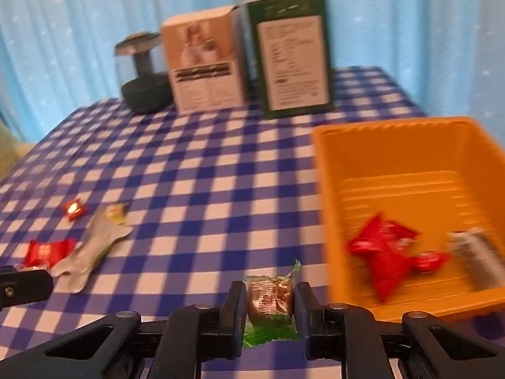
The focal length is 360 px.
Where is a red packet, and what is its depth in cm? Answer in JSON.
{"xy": [381, 252], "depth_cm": 28.8}
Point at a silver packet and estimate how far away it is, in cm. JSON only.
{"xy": [480, 255], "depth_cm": 28.4}
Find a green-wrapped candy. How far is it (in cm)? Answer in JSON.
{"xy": [269, 300], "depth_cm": 12.9}
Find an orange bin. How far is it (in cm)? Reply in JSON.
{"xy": [430, 140], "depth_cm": 41.4}
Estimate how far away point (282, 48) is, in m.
0.533
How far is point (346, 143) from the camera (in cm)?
42.2
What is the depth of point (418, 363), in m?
0.072
